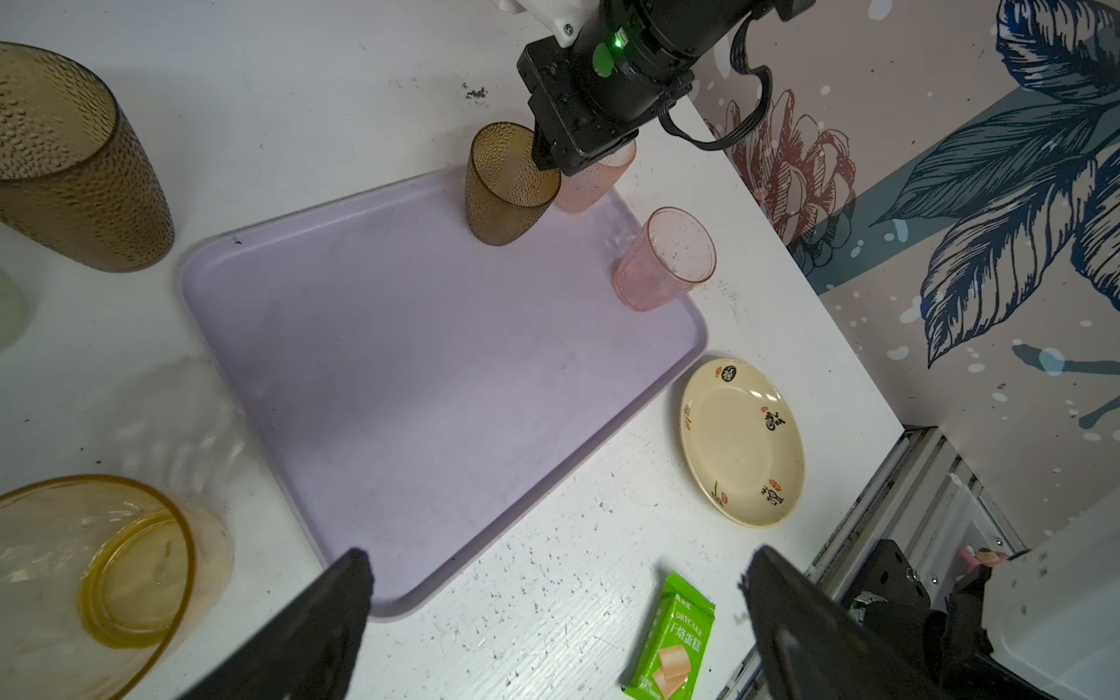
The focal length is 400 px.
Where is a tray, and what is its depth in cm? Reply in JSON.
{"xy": [433, 366], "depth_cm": 30.9}
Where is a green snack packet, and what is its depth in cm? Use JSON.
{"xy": [671, 660], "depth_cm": 28.8}
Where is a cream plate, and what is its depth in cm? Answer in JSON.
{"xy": [741, 438], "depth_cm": 39.9}
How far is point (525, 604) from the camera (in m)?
0.280
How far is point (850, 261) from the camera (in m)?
0.550
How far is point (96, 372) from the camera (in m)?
0.236
